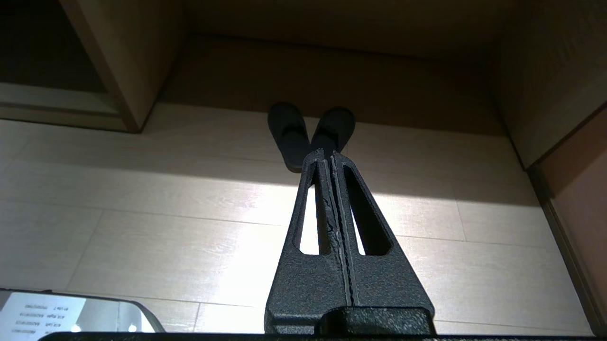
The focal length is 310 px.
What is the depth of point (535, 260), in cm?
76.3
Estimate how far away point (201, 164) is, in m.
0.852
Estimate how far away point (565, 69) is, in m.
0.809
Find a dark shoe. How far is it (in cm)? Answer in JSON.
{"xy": [285, 119], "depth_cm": 91.1}
